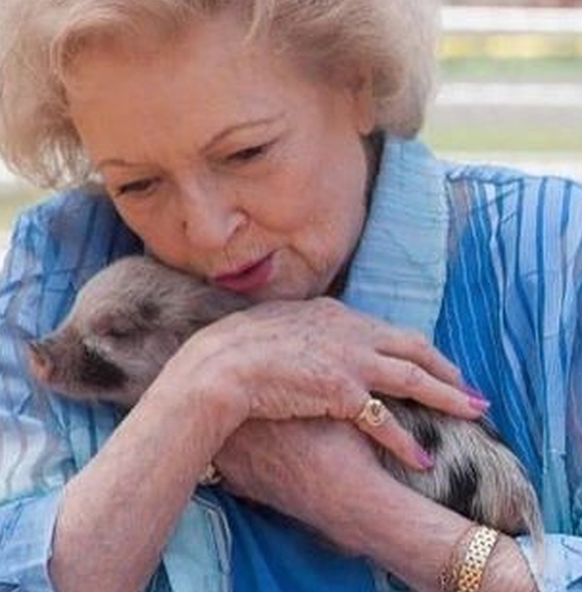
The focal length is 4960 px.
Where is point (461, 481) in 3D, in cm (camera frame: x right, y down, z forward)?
(16, 17, 456)

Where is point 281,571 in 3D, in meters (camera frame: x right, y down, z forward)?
(-0.01, 0.26, 4.66)

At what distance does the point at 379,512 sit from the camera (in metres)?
4.46

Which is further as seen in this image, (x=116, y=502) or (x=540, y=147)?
(x=540, y=147)

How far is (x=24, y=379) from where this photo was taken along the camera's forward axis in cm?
477

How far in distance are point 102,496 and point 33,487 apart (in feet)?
0.77

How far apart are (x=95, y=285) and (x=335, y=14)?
38 centimetres

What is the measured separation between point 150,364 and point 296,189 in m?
0.27

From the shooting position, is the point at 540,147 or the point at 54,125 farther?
the point at 540,147

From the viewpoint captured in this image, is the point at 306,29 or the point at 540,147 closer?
the point at 306,29

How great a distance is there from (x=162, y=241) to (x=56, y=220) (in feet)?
1.02

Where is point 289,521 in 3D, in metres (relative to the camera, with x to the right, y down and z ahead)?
(0.00, 0.21, 4.67)

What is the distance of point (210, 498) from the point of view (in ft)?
15.3

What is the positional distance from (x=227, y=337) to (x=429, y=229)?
0.27 metres

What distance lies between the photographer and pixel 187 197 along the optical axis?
453 cm

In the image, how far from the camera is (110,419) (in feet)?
15.8

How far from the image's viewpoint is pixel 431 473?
4565mm

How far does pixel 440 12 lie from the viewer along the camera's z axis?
16.2 ft

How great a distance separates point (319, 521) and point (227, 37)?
1.47ft

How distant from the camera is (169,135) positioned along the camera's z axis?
4.47 meters

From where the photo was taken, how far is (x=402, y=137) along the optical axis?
491 centimetres
